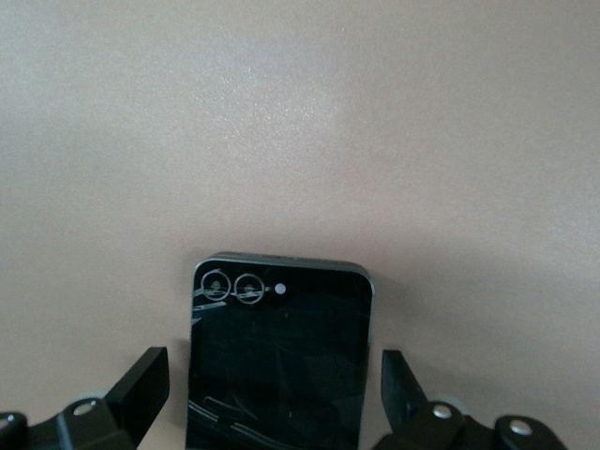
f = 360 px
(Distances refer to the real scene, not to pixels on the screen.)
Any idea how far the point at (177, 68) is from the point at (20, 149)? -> 8.1 cm
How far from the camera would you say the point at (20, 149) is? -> 16.1 cm
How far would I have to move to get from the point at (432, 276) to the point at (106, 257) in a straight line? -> 14.4 cm
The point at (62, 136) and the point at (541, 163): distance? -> 20.5 cm
